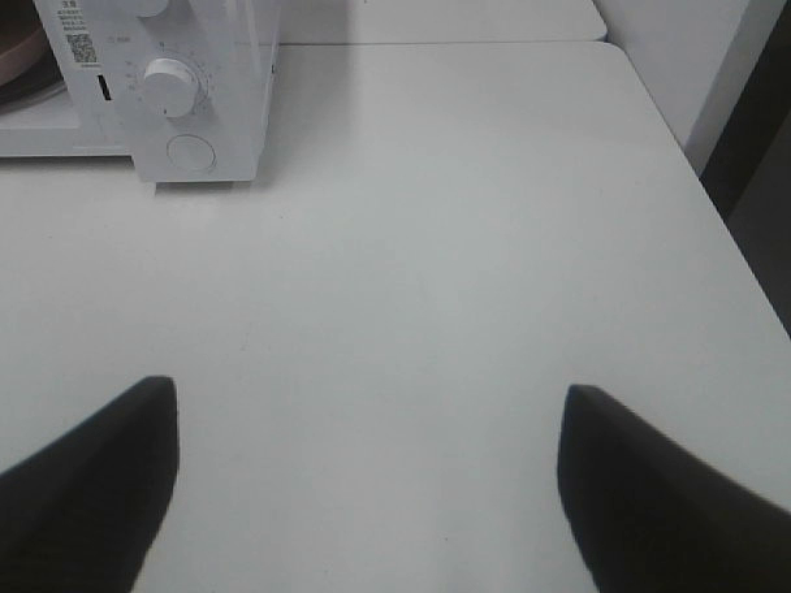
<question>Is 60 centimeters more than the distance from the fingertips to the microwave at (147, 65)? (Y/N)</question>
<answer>Y</answer>
